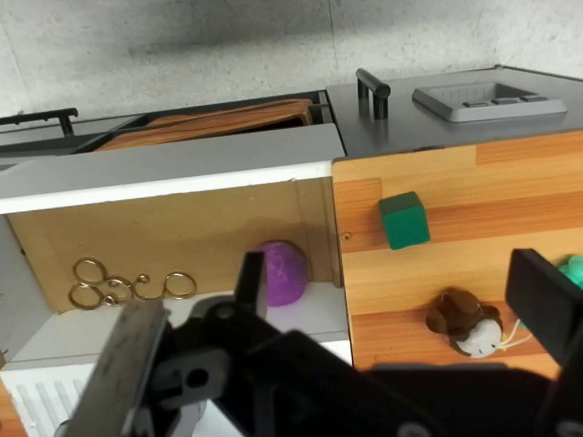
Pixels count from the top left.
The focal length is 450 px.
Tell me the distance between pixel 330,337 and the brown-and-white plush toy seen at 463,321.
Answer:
About 0.121 m.
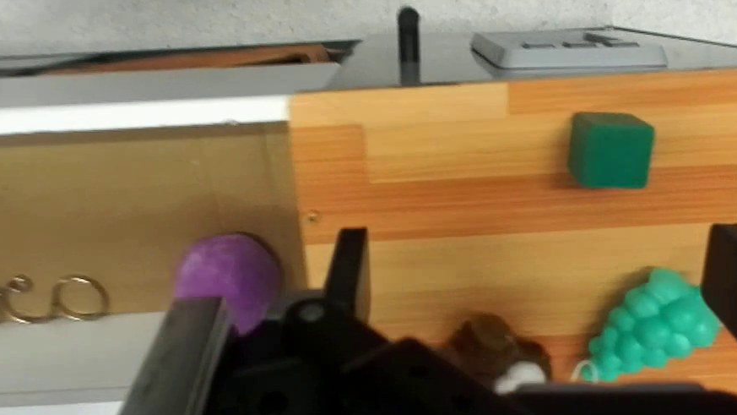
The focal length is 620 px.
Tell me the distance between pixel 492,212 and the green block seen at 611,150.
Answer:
About 0.069 m.
